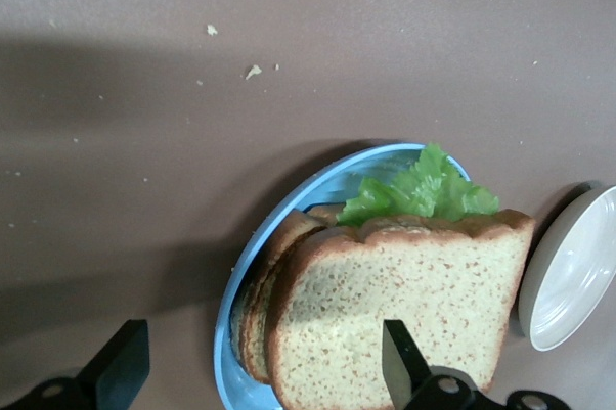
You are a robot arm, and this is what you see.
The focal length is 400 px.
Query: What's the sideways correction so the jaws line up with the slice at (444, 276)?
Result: right by 9.2 cm
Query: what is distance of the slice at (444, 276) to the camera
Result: 21.1 cm
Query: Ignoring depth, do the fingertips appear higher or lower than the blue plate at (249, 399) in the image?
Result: higher
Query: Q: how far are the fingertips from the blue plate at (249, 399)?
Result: 9.3 cm
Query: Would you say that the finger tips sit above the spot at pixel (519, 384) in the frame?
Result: yes
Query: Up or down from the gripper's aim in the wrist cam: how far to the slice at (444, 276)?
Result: up by 0.5 cm
